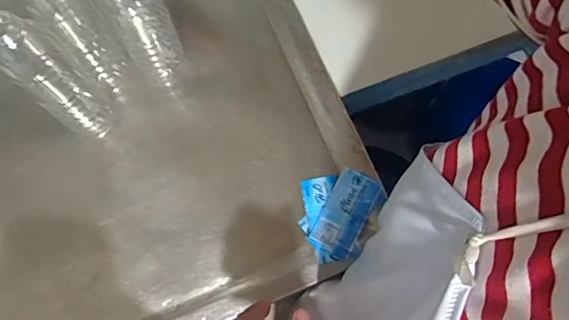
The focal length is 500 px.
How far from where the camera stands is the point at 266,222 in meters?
0.584

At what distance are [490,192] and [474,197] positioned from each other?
14 millimetres

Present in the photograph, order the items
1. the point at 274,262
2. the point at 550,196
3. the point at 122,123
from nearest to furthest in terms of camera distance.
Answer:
the point at 550,196 → the point at 274,262 → the point at 122,123

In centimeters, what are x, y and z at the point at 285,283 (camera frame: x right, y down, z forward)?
(0.1, 13.7, 55.9)

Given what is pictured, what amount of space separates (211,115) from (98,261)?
0.216 m

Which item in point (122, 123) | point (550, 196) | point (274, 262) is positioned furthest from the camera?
point (122, 123)

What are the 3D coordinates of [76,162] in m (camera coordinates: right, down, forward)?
(-0.253, 0.003, 0.609)

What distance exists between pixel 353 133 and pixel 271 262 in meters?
0.179

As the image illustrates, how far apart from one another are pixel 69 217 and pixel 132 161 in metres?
0.097

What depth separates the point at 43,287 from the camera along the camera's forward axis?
1.883ft

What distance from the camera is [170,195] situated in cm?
59.9

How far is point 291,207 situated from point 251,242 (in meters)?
0.061

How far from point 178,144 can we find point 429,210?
364 mm

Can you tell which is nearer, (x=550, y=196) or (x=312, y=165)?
(x=550, y=196)

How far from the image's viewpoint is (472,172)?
31.7cm

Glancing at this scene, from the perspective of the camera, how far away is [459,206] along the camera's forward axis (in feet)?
1.023

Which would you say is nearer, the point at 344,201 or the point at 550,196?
the point at 550,196

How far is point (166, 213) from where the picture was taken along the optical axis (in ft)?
1.938

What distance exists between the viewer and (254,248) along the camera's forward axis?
575 millimetres

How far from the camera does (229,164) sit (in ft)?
1.993

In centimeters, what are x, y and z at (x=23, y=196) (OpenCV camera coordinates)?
(-30.7, 4.2, 59.1)

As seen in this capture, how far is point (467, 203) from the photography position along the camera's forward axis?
12.09 inches
